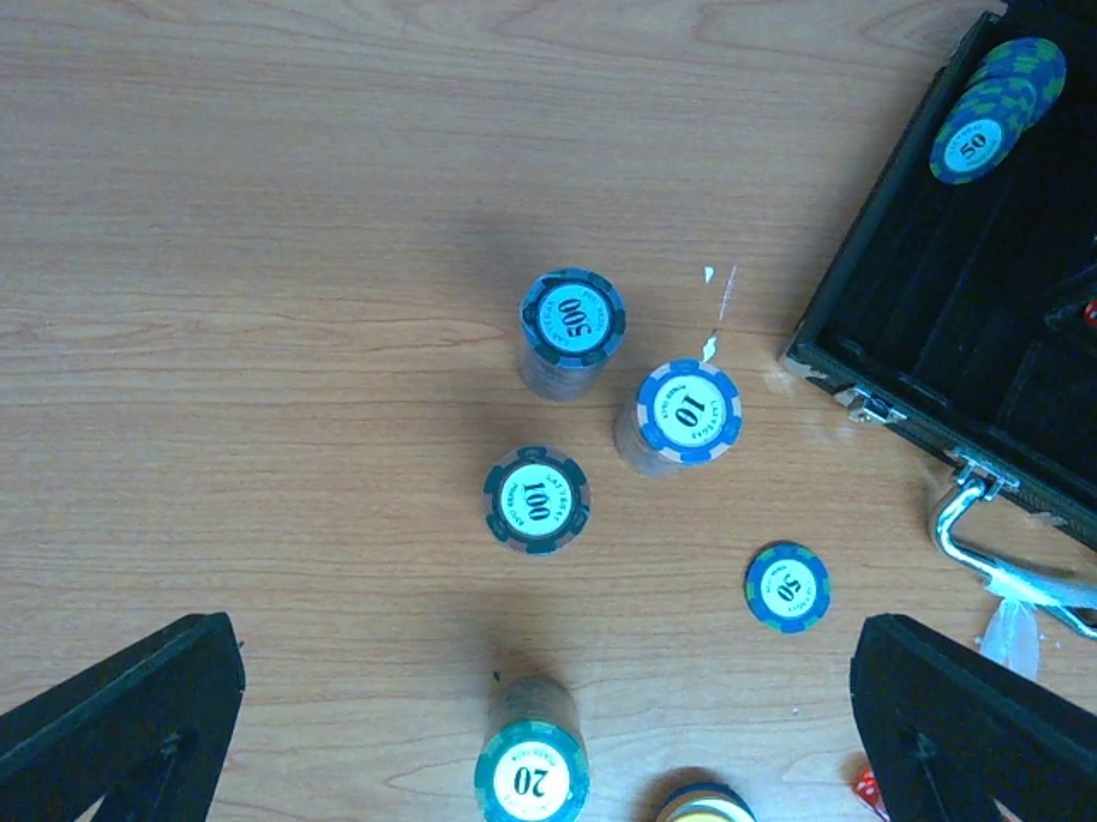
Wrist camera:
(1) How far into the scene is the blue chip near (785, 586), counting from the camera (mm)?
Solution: 308 mm.
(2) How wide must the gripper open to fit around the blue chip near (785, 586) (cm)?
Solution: 4.0 cm.
